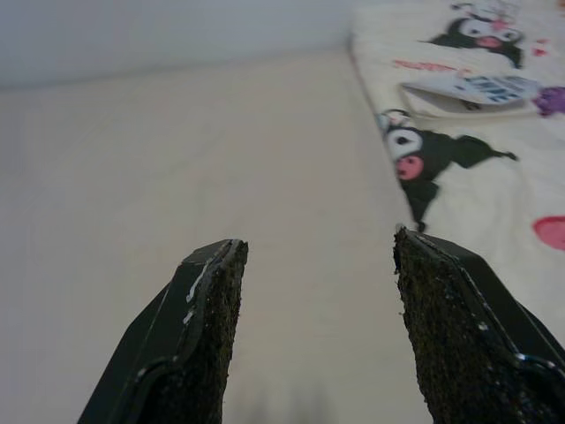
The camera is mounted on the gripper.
How far is the surface at [441, 247] located from the surface at [455, 104] in mm? Return JSON.
Answer:
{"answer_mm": 637}
What's the range from the camera to the surface at [455, 104] in mm? Return JSON.
Answer:
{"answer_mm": 629}
Give the depth of the surface at [501, 234] relative to the camera. I need it in mm. Return JSON.
Answer:
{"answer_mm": 438}
Depth of the surface at [64, 118] from the viewer in mm? Return JSON.
Answer:
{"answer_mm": 814}
Which lies at the greater depth: the surface at [81, 82] or the surface at [441, 247]? Return JSON.
Answer:
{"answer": "surface at [81, 82]"}
what is distance of the surface at [357, 107] to the camera
I need it in mm. Return JSON.
Answer:
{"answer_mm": 730}
the surface at [421, 144] further than 300 mm from cam
Return JSON.
Answer:
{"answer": true}
Work out how far the surface at [81, 82] is from the surface at [357, 107]. I need it in mm. Return JSON.
Answer:
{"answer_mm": 695}
